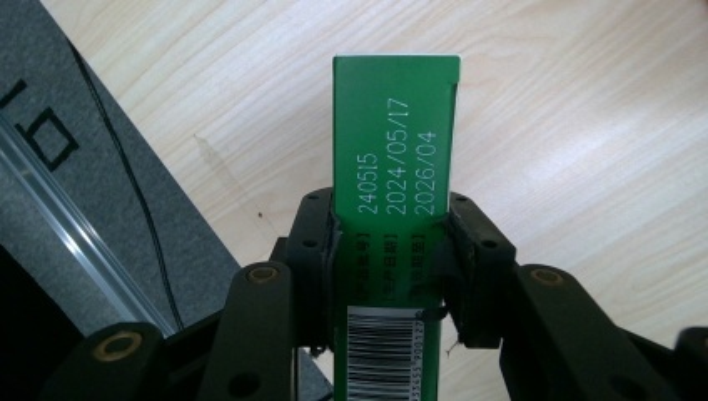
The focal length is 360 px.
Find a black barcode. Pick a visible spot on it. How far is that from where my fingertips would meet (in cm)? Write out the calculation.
Where the fingertips would meet: at (384, 224), depth ≈ 11.4 cm
Black barcode: at (384, 329), depth ≈ 9.3 cm
Forward = object depth − fingertip depth = 9.3 − 11.4 = -2.1 cm
Right of the fingertips ≈ -0.2 cm
Down from the fingertips ≈ 2.6 cm
Straight-line distance = √(forward² + right² + down²) = √((-2.1)² + (-0.2)² + 2.6²) = 3.3 cm
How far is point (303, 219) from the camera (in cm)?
9.0
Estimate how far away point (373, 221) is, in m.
0.091
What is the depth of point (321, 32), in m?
0.222
